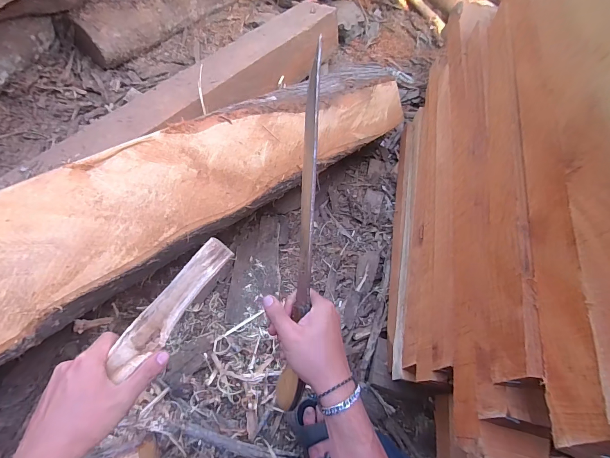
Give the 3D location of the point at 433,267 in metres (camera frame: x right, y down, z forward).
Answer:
(0.293, 0.088, 0.735)

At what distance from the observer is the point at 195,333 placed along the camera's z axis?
2.933ft

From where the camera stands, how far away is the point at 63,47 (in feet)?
4.023

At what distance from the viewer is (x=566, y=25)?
583mm

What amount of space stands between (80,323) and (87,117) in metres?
0.730

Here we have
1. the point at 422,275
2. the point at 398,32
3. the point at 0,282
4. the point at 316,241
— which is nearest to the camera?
the point at 0,282

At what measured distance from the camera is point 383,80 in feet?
3.795

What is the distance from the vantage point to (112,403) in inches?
12.33

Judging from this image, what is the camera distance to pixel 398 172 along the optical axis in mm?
1227

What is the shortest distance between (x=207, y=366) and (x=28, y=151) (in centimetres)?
93.8

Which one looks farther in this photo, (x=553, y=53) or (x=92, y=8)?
(x=92, y=8)

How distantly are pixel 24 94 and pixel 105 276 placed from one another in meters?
0.917

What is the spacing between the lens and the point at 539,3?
72.3 cm

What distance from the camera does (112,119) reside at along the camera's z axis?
41.68 inches

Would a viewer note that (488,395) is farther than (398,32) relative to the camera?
No

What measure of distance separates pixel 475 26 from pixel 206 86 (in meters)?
0.876

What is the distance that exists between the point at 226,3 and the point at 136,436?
1.806m

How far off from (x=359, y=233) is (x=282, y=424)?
2.032 ft

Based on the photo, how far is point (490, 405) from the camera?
445 millimetres

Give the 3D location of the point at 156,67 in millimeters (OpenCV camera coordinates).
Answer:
(-623, -674, 1353)

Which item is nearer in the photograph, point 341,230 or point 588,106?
point 588,106

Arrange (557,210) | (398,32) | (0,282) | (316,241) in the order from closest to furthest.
(557,210)
(0,282)
(316,241)
(398,32)

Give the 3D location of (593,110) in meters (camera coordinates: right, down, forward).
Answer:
(0.397, -0.163, 0.445)
